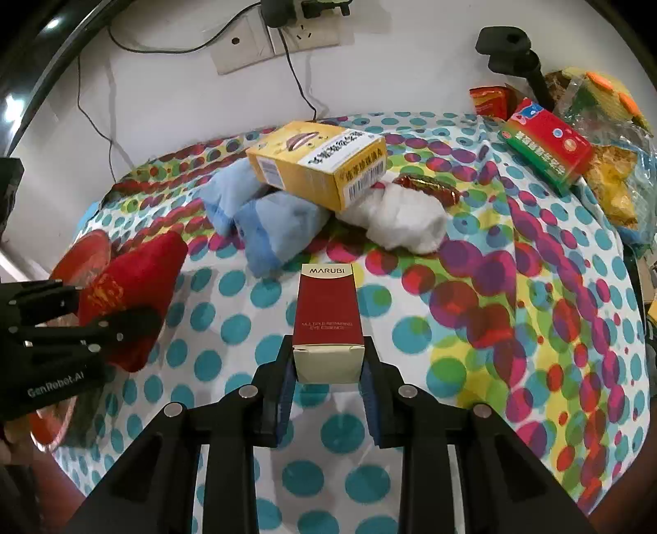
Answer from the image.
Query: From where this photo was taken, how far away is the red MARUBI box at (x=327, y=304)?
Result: 11.0 cm
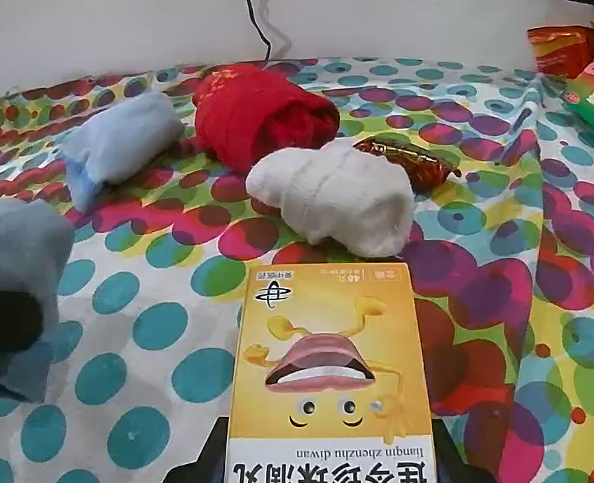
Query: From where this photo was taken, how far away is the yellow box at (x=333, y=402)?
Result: 9.7 cm
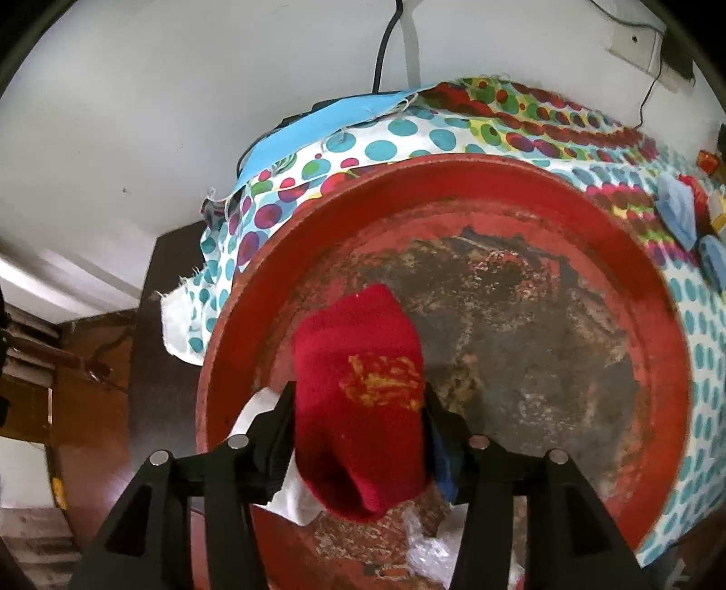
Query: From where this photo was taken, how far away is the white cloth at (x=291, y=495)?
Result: 9.8 cm
